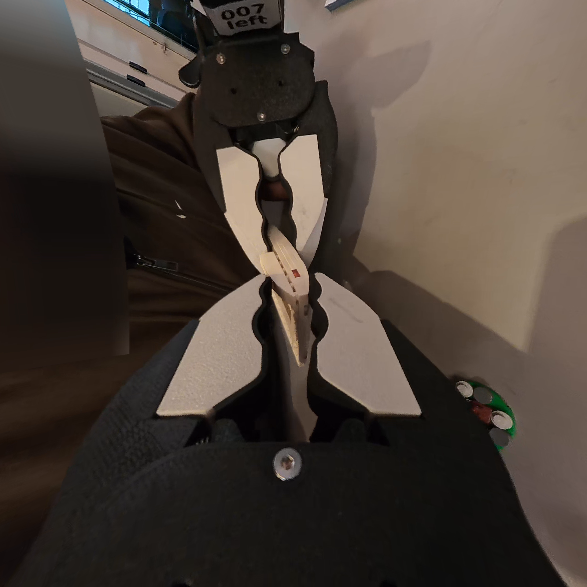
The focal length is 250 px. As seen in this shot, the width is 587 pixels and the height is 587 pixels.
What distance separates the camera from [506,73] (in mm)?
129

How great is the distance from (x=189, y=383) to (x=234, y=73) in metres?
0.185

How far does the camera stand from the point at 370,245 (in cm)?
19.4

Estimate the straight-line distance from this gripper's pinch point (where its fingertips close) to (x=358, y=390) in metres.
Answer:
0.086

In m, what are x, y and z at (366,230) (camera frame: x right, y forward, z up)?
(0.059, 0.199, 0.051)

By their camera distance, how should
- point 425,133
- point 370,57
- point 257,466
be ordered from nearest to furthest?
1. point 257,466
2. point 425,133
3. point 370,57

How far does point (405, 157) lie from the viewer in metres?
0.174

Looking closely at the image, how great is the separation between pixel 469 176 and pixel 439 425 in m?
0.142

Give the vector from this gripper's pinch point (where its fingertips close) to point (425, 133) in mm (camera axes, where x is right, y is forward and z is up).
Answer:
(89, 19, 97)

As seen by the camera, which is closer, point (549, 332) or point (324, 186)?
point (549, 332)

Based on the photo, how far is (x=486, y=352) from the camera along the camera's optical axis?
0.417 feet

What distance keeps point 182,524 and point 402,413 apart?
0.052 metres

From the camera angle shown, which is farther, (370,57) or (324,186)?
(370,57)

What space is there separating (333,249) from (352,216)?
0.111ft

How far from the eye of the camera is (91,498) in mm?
48

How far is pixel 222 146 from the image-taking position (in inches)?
6.40

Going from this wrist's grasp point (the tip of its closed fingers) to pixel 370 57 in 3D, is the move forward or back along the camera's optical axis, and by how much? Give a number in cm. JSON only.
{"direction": "forward", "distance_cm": 6.6}

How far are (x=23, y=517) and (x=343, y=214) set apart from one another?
0.318 m

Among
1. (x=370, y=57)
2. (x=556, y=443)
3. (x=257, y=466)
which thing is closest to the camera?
(x=257, y=466)

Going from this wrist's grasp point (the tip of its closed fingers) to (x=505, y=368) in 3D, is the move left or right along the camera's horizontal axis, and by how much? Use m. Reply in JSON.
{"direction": "right", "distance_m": 0.104}

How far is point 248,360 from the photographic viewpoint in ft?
0.254

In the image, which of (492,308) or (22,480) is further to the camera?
(22,480)

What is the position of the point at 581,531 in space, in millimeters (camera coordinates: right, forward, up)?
(113, 97, -93)

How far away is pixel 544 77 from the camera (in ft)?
0.382

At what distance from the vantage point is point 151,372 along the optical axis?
7.3 centimetres

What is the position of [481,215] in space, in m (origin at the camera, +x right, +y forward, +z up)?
(0.102, 0.134, 0.042)

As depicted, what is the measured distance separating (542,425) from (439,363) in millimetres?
47
